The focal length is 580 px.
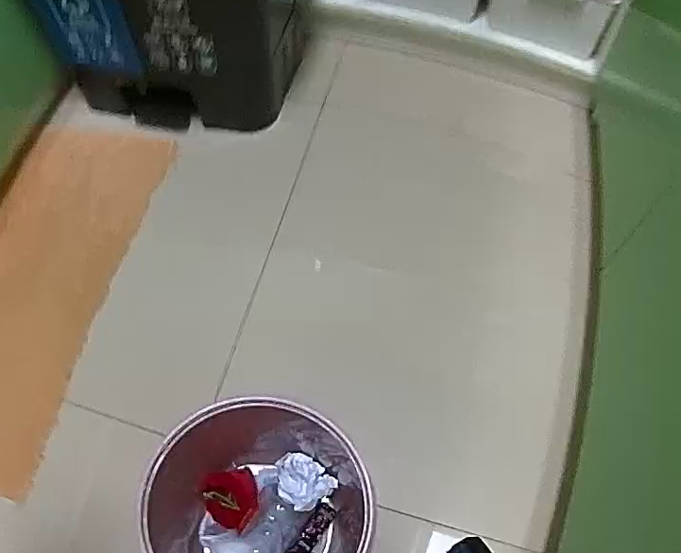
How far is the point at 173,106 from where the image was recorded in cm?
90.1

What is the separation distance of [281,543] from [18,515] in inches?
14.06

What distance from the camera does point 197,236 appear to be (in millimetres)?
824

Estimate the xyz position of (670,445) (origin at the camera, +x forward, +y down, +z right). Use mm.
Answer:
(439, 127, 299)

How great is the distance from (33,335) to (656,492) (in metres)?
0.79

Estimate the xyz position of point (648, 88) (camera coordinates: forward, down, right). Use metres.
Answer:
(0.675, -0.264, 0.421)

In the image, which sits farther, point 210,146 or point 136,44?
point 210,146

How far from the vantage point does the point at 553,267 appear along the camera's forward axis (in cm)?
82.8

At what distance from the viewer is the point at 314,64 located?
1008mm

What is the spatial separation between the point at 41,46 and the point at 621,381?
985mm

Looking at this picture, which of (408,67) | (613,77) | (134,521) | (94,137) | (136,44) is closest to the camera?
(134,521)

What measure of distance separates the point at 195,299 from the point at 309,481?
318 millimetres

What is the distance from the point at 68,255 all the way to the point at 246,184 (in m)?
0.29

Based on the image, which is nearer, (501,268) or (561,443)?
(561,443)

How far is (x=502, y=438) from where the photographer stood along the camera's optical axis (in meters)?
0.71

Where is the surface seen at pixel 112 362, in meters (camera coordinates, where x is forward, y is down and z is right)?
(0.728, 0.111, -0.303)

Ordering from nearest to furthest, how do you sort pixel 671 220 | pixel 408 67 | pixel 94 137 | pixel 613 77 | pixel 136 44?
pixel 671 220
pixel 136 44
pixel 613 77
pixel 94 137
pixel 408 67

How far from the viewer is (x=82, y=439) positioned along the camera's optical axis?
675 millimetres

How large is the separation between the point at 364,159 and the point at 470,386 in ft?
1.25

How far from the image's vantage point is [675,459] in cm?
42.0

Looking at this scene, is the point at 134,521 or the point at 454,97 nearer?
the point at 134,521

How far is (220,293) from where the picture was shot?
2.564 ft

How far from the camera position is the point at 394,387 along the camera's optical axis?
73.0cm
